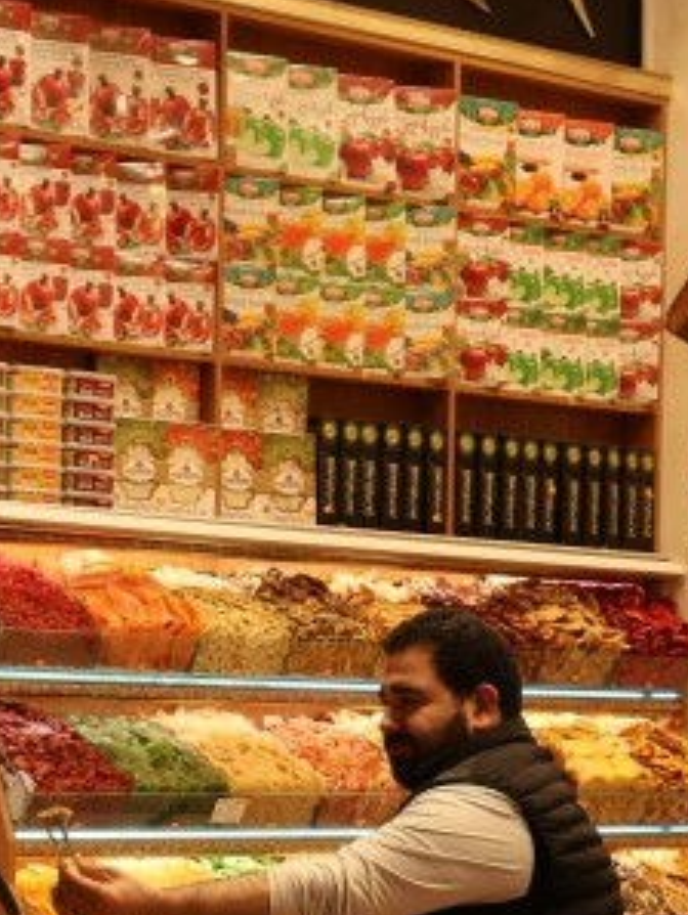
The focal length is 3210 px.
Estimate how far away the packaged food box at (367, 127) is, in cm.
852.3
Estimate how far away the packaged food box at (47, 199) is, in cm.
768.0
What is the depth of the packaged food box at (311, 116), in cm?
838.3
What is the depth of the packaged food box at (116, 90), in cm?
788.7
